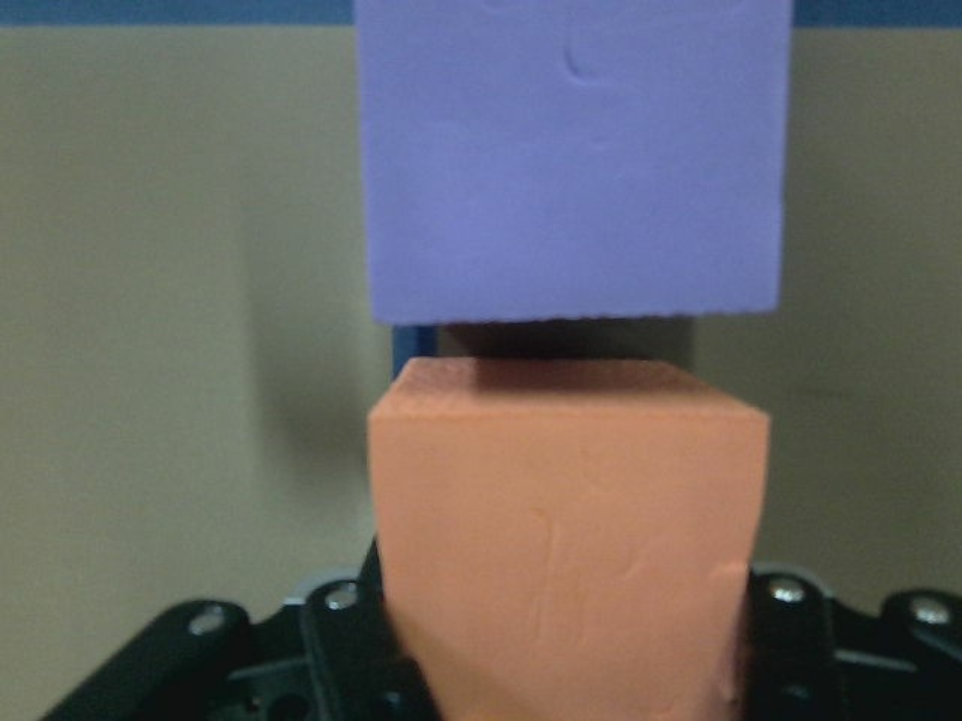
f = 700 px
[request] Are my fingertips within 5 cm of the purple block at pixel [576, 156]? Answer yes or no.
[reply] no
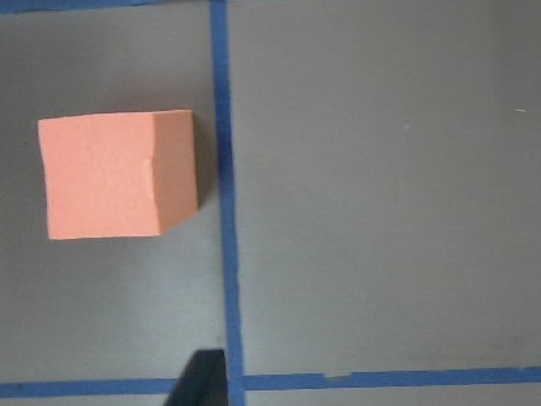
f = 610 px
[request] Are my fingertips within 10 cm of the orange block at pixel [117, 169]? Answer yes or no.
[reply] no
